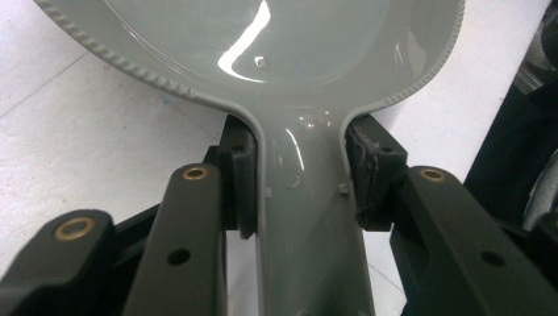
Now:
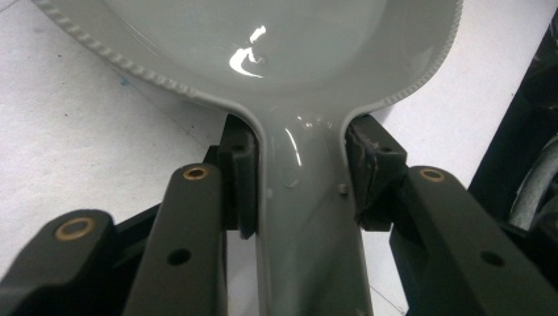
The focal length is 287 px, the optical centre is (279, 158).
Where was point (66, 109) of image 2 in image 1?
[124, 123]
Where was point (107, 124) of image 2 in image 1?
[153, 133]
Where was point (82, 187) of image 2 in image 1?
[135, 181]
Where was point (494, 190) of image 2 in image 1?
[506, 194]
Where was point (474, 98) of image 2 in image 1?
[466, 103]
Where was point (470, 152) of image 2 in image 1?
[463, 150]
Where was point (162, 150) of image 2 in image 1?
[195, 152]
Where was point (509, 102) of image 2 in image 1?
[502, 106]
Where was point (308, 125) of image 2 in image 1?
[310, 126]
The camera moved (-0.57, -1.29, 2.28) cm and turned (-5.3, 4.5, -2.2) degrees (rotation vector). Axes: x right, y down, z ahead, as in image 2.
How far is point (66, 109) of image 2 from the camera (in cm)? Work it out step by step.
Match in image 1: (124, 123)
Lens distortion: small
Corrected for the turn = (124, 123) rotated by (5.3, -4.5, 2.2) degrees = (93, 86)
Disparity in x = 93 - 66 = 27 px
Pixels from centre = 93 - 279 = -186 px
Depth = (focal length · move right - pixels from centre · move ahead) / disparity = (287 · (-0.57) - (-186) · 2.28) / 27 = (-163.59 - (-424.08)) / 27 = 260.49 / 27 = 9.6 cm
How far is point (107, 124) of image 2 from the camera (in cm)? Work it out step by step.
Match in image 1: (153, 133)
Lens distortion: small
Corrected for the turn = (153, 133) rotated by (5.3, -4.5, 2.2) degrees = (125, 99)
Disparity in y = 99 - 124 = -25 px
Pixels from centre = 99 - 158 = -59 px
Depth = (focal length · move down - pixels from centre · move ahead) / disparity = (287 · (-1.29) - (-59) · 2.28) / (-25) = (-370.23 - (-134.52)) / (-25) = -235.71 / (-25) = 9.4 cm
